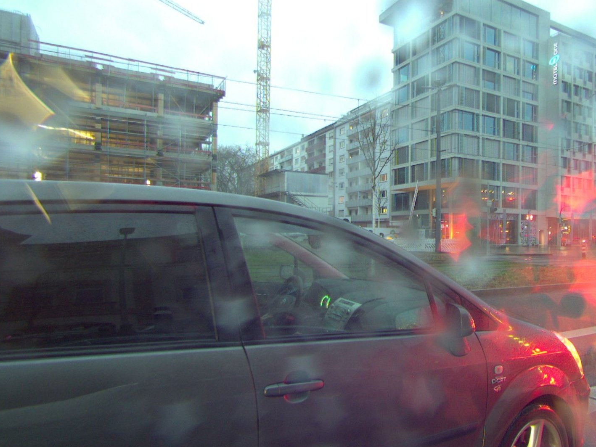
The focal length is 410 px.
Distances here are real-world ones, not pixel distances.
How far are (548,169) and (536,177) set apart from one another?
7.61ft

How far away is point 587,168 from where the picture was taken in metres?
62.7

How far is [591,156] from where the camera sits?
206 ft

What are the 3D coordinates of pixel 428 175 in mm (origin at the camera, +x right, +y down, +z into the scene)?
(18769, -6568, 57640)

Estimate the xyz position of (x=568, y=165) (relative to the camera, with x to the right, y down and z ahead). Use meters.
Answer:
(41.91, -8.74, 60.19)

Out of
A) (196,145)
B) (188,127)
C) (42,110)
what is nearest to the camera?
(42,110)

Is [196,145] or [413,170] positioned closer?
[196,145]

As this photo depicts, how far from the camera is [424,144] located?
2310 inches

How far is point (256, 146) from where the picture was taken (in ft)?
222

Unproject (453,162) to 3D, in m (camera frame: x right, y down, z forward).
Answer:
(20.76, -7.85, 53.48)

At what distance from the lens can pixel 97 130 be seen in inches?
1627

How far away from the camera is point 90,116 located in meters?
43.0

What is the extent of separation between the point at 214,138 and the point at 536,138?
157 ft

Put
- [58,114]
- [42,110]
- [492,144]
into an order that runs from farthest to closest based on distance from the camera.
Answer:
[492,144], [42,110], [58,114]

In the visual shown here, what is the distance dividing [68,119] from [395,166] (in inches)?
1744

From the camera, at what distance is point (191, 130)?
48332 millimetres

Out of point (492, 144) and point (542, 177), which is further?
point (542, 177)

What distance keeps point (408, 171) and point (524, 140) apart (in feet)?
59.2

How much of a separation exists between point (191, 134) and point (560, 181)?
5347cm

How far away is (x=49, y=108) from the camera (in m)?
38.2

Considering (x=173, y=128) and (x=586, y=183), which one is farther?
(x=586, y=183)

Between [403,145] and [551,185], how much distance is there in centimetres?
2337

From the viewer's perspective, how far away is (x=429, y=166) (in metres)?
57.6
